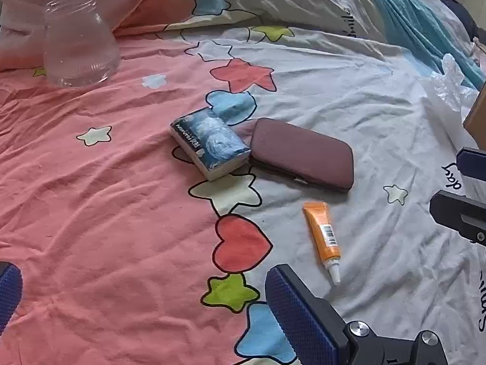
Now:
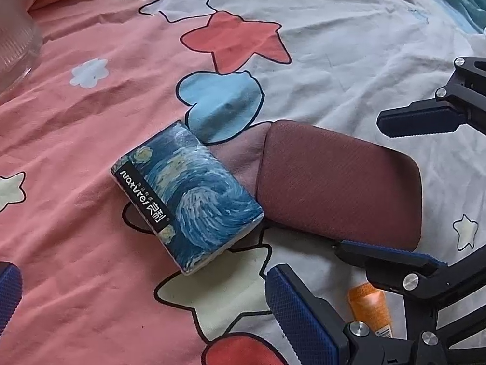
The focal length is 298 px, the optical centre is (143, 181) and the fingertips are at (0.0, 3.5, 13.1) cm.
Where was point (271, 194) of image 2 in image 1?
[257, 149]
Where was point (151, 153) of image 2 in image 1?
[193, 118]
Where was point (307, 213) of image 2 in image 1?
[278, 159]
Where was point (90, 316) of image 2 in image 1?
[148, 200]
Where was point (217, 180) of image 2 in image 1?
[227, 133]
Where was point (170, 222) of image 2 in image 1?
[202, 147]
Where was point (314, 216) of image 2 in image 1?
[280, 159]
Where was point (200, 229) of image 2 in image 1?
[217, 151]
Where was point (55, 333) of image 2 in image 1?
[125, 208]
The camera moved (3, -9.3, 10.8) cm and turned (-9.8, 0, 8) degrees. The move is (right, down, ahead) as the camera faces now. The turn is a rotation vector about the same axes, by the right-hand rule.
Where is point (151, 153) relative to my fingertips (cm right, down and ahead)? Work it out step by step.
Same point in image 1: (193, 118)
Lens distortion: small
With the camera's turn undone = (193, 118) rotated by (9.8, 0, -8) degrees = (182, 55)
Disparity in y = 55 − 153 = -98 px
Pixels from centre = 55 − 181 = -126 px
Depth = (focal length × move down − pixels from centre × move ahead) / disparity = (298 × (-9.3) − (-126) × 10.8) / (-98) = (-2771.4 − (-1360.8)) / (-98) = -1410.6 / (-98) = 14.4 cm
Right of the camera = (x − centre x) × depth / focal length = (151 − 143) × 14.4 / 298 = 0.4 cm
Down from the camera = (y − centre y) × depth / focal length = (153 − 181) × 14.4 / 298 = -1.4 cm
From the fingertips = (right, down, depth) − fingertips = (0.4, -1.4, 14.4) − (0.0, 3.5, 13.1) = (0.4, -4.9, 1.3) cm
Would the fingertips close on that exact spot? no
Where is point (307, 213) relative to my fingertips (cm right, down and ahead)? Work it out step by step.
Same point in image 1: (278, 159)
Lens distortion: too large to triangulate
Depth by eye ≈ 12.6 cm
Right of the camera ≈ 7.8 cm
Down from the camera ≈ 1.6 cm
From the fingertips = (right, down, depth) − fingertips = (7.8, 1.6, 12.6) − (0.0, 3.5, 13.1) = (7.8, -1.9, -0.5) cm
Would the fingertips close on that exact spot? no
